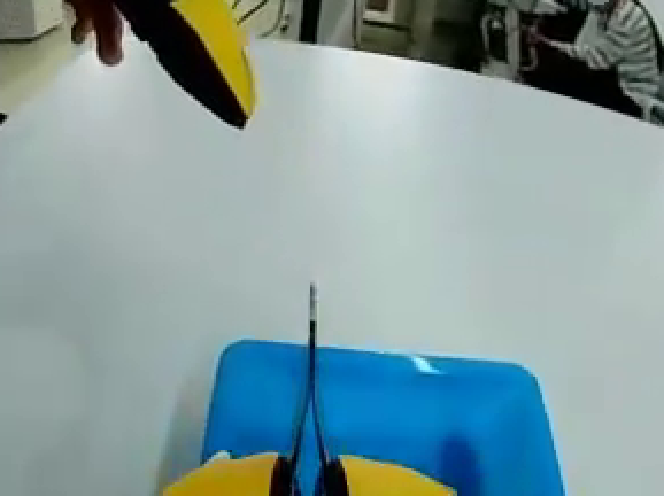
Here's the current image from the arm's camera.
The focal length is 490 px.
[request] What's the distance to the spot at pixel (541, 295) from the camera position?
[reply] 298 mm
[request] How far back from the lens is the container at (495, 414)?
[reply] 185 mm
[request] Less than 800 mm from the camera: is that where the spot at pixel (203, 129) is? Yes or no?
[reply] Yes
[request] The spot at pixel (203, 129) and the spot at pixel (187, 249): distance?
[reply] 154 mm
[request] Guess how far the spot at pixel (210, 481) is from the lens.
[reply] 90 mm
